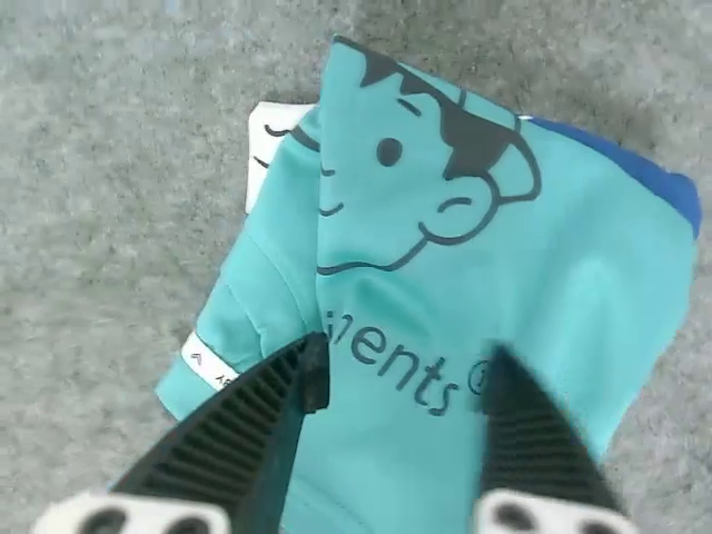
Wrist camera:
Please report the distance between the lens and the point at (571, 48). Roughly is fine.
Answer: 224 mm
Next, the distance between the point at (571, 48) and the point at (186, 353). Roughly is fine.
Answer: 210 mm
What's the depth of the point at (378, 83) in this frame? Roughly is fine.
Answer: 177 mm
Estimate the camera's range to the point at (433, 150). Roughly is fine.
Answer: 174 mm
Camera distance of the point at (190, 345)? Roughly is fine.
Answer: 201 mm
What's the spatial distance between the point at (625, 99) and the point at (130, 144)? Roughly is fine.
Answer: 223 mm
